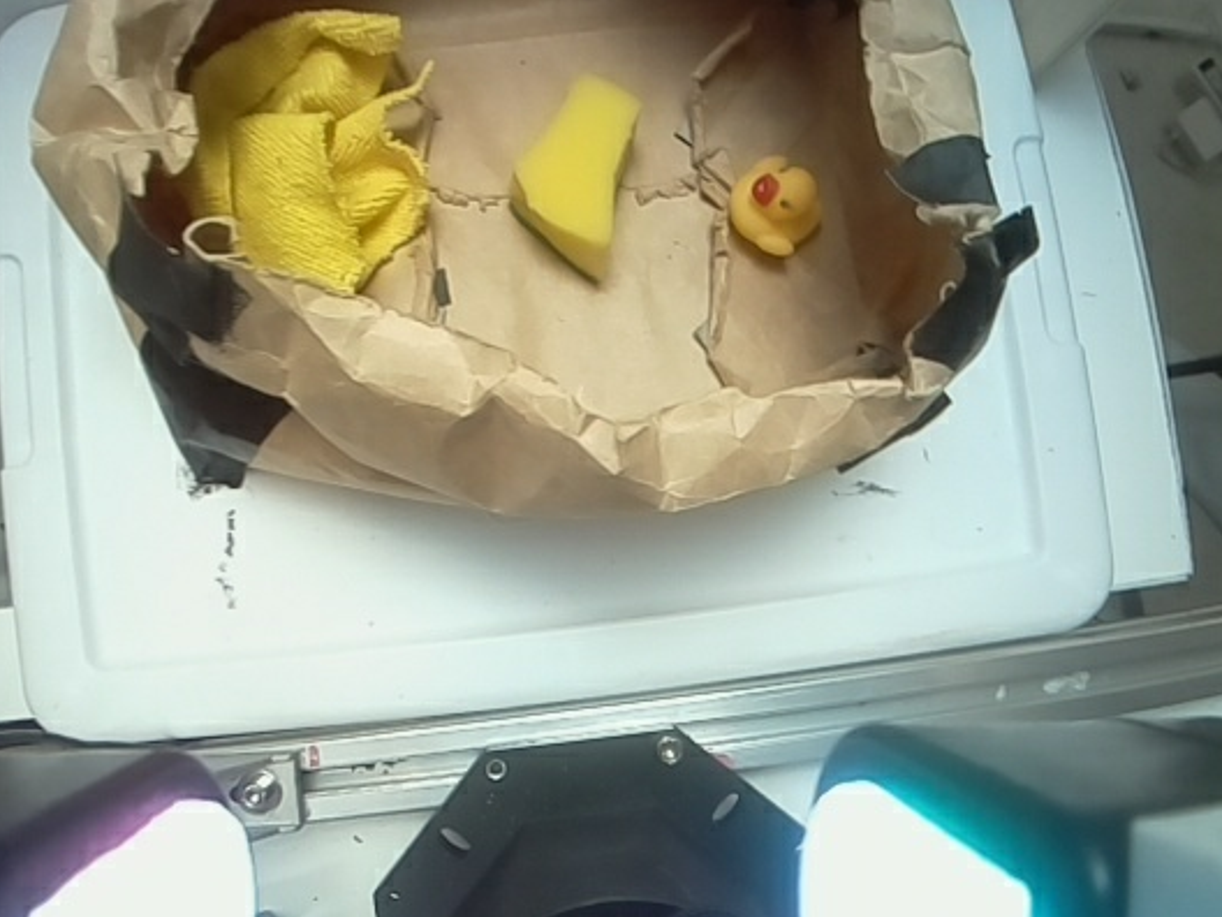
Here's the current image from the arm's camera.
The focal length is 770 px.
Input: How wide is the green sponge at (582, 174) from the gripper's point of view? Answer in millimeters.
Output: I'd put it at 36 millimeters.
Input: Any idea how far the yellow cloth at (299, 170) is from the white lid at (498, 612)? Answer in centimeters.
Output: 16.4 centimeters
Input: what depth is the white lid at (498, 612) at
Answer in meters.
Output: I'd estimate 0.275 meters.
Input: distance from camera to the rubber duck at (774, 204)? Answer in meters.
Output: Looks like 0.259 meters.
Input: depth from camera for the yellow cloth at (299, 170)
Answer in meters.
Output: It's 0.245 meters away.
